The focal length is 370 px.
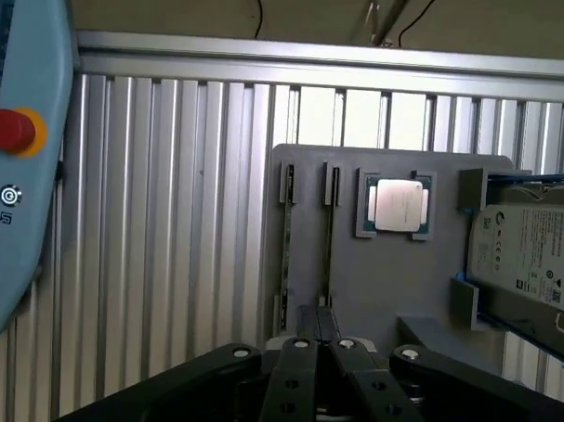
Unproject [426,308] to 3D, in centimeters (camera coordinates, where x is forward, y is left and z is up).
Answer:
(31.7, -12.7, -8.5)

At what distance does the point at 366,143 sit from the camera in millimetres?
319

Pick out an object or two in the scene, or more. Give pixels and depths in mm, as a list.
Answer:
- hard drive (531, 253): 233 mm
- silver processor (399, 208): 300 mm
- grey parts fixture (386, 300): 317 mm
- red stop button (7, 131): 256 mm
- ram (331, 248): 309 mm
- slatted aluminium table (173, 224): 323 mm

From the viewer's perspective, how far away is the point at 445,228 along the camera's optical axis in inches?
12.37

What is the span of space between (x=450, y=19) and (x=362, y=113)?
1067mm

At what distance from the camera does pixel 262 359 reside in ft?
0.349

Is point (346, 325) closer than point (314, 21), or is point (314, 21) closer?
point (346, 325)

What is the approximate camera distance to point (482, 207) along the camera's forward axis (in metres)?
0.276

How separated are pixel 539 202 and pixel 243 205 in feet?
0.720

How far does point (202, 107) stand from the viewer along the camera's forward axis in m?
0.322

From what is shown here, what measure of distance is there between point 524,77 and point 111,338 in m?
0.435

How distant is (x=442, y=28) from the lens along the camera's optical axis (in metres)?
1.132

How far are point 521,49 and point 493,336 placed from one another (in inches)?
46.13

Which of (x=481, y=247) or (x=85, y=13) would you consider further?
(x=85, y=13)

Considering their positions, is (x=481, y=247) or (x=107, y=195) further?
(x=107, y=195)

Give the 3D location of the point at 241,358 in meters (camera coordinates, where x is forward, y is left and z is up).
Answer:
(0.100, 0.011, -0.040)

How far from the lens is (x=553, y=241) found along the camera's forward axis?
217mm

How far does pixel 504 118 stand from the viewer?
319 millimetres
